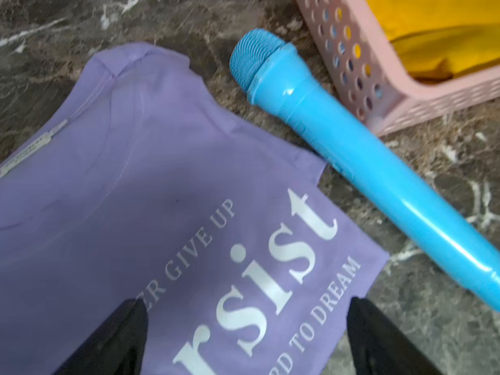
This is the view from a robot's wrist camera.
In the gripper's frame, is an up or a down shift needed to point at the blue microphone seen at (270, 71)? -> It's up in the gripper's frame.
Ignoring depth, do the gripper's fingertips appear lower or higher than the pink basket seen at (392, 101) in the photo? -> The gripper's fingertips are lower in the photo.
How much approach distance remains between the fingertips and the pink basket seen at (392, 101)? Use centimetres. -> I'd say 8.9 cm.
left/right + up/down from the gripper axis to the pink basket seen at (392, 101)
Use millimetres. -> It's 83 mm to the right and 44 mm up.
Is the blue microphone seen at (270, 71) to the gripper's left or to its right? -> Hmm, right.
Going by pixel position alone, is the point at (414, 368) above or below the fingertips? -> The point at (414, 368) appears below the fingertips in the photo.
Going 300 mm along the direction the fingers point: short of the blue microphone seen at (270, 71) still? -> No.
